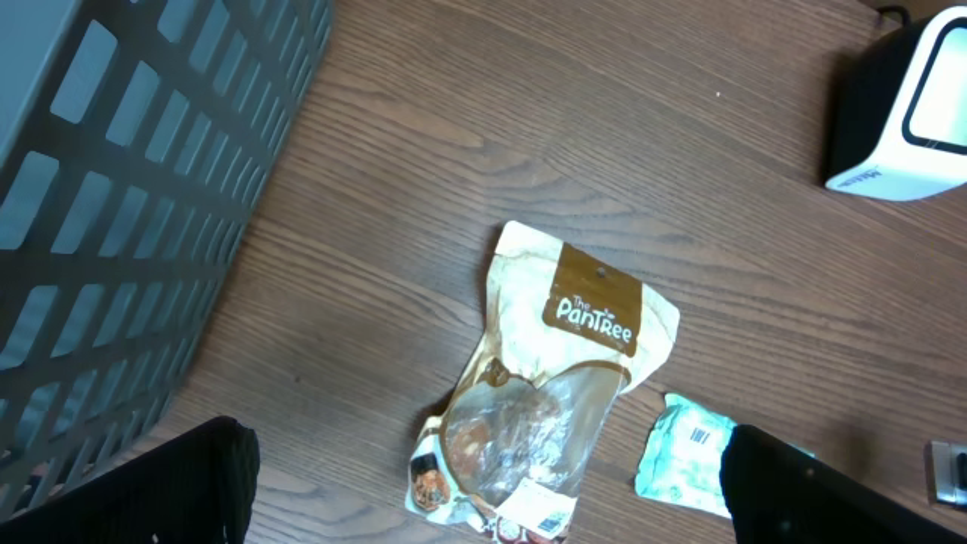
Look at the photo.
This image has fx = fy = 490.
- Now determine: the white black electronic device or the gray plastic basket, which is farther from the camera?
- The white black electronic device
